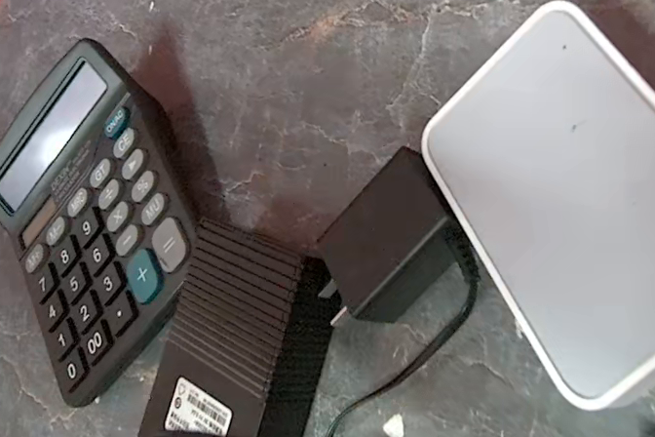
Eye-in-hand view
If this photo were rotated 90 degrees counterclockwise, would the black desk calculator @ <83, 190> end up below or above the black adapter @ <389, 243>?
Below.
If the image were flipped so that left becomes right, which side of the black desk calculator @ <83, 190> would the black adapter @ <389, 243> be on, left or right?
Left.
